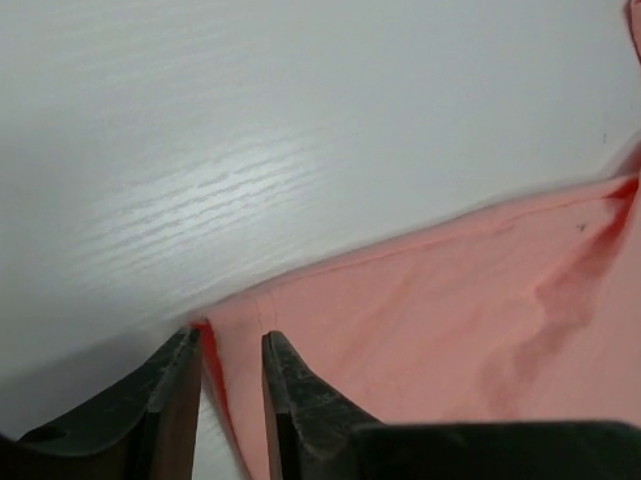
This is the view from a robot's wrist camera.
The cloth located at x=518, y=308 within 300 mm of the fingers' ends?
Yes
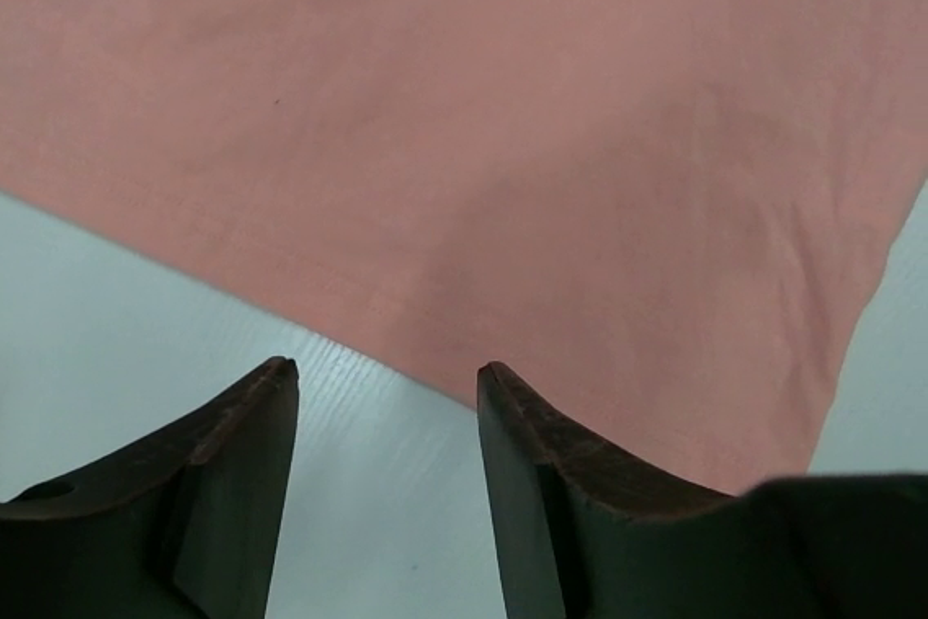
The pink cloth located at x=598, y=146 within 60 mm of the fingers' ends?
No
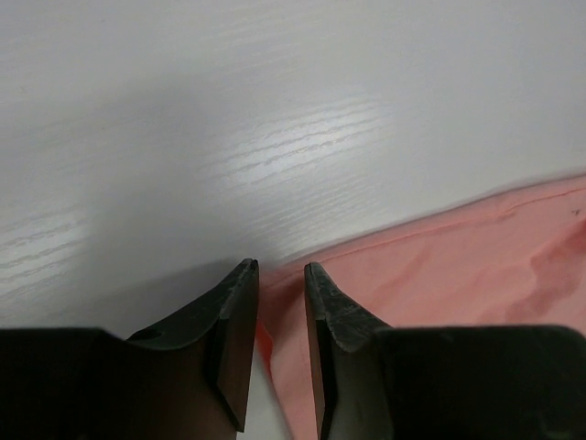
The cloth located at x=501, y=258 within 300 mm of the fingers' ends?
Yes
